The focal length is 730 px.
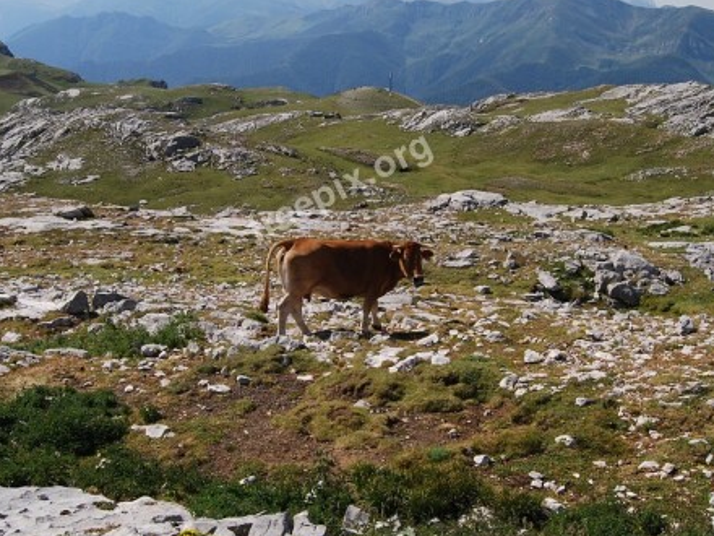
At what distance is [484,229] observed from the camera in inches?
1504

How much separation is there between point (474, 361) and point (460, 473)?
16.9 ft

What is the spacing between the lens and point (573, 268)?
2373 cm

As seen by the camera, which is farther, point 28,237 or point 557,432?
point 28,237

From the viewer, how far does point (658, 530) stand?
33.2 ft

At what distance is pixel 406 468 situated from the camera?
12.6 m

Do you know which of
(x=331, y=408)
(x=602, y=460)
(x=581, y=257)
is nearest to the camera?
(x=602, y=460)

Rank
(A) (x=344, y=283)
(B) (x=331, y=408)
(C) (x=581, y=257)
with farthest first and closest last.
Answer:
(C) (x=581, y=257) > (A) (x=344, y=283) > (B) (x=331, y=408)

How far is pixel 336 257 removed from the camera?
18.9m

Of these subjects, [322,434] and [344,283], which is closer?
[322,434]

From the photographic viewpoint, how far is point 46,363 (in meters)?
19.2

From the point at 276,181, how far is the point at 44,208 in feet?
104

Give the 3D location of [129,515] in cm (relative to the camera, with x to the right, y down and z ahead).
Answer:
(-334, 362, 1103)

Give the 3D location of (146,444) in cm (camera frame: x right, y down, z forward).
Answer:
(-405, 339, 1445)

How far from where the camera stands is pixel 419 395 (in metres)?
15.2

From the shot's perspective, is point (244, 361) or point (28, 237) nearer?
point (244, 361)

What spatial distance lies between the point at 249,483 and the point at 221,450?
6.41 feet

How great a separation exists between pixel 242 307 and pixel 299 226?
19351 millimetres

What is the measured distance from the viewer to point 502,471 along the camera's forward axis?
12.4 m

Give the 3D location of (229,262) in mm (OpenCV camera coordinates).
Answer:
(-5373, -261, 31215)

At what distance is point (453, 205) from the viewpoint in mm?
49374

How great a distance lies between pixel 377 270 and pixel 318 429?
5.90 meters

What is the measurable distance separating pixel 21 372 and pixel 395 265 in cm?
973
